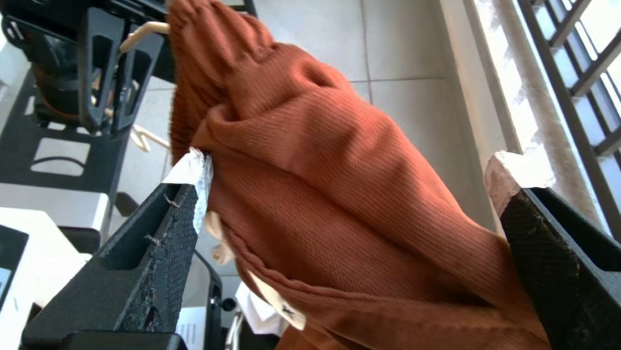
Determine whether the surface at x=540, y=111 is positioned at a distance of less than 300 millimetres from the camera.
No
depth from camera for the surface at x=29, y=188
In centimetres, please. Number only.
50.0
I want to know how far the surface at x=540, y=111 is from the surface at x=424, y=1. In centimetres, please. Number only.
75.4
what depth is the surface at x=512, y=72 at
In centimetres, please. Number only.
76.2
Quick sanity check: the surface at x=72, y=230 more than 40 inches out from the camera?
No
